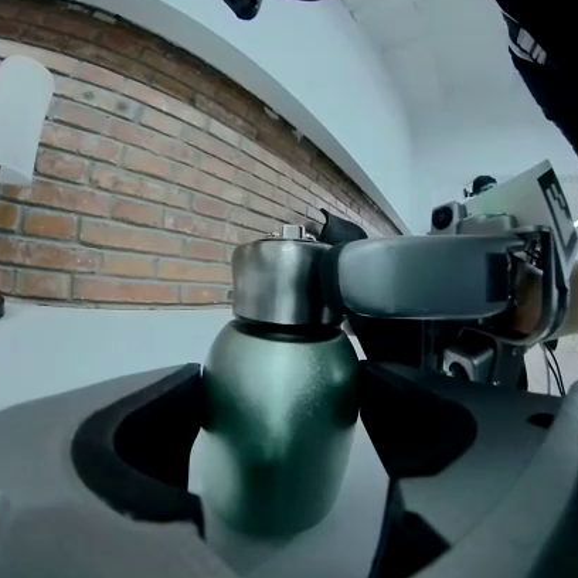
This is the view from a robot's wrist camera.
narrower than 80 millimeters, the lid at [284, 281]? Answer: yes
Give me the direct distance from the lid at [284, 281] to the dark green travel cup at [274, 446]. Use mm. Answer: Just about 67 millimeters.
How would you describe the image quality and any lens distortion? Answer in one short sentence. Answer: The image is somewhat soft, with strong wide-angle distortion that makes straight lines look curved.
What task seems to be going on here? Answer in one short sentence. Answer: A gripper seems to be grasping or handling a green bottle with a metallic lid.
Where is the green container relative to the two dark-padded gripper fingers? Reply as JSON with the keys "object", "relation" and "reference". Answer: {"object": "green container", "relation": "between", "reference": "gripper fingers"}
